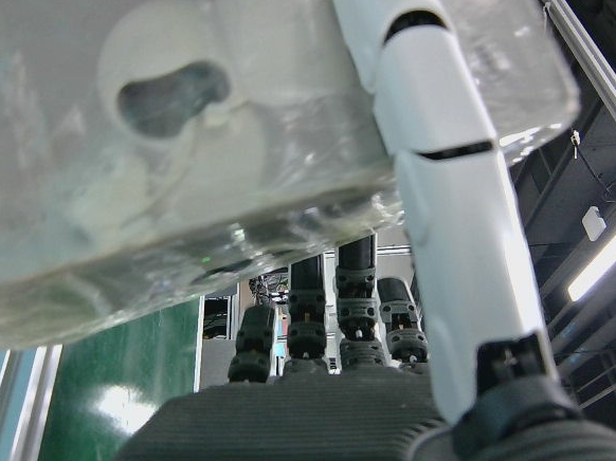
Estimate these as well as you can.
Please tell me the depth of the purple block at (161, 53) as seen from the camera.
Not in this picture
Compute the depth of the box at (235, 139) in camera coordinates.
17.7 centimeters
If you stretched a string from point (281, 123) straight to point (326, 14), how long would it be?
4.1 centimeters
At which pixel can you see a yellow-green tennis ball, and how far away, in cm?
Not in frame
